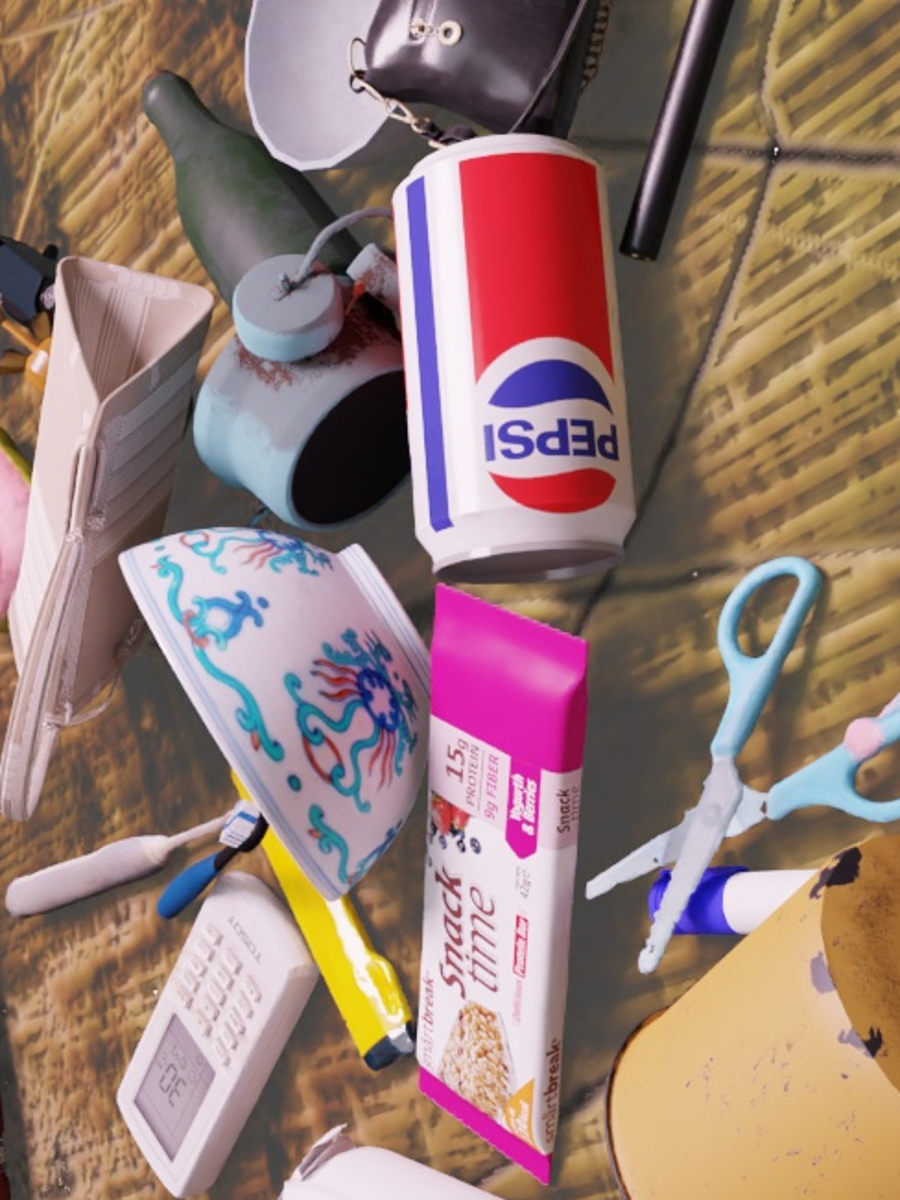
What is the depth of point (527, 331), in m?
0.513
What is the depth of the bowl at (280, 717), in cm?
60.1
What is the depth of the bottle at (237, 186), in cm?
68.0
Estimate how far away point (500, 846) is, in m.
0.552
